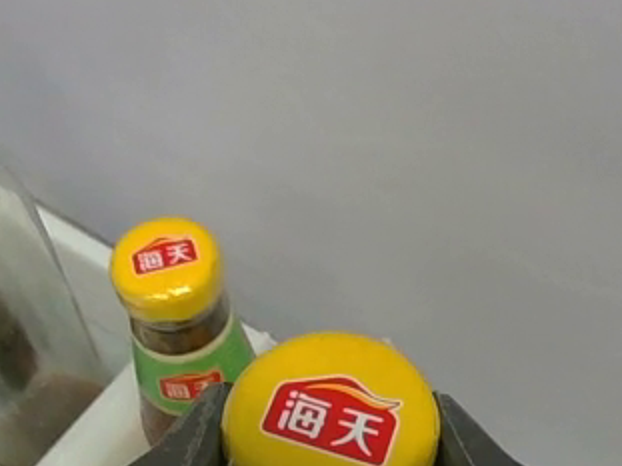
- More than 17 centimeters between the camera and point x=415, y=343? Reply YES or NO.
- YES.
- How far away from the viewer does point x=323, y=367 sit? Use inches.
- Approx. 5 inches.
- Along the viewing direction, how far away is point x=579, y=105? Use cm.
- Approx. 25 centimeters.
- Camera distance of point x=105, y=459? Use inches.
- Approx. 12 inches.
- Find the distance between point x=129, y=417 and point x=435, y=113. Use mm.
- Approx. 175 millimeters.
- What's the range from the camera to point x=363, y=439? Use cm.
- Approx. 12 centimeters.
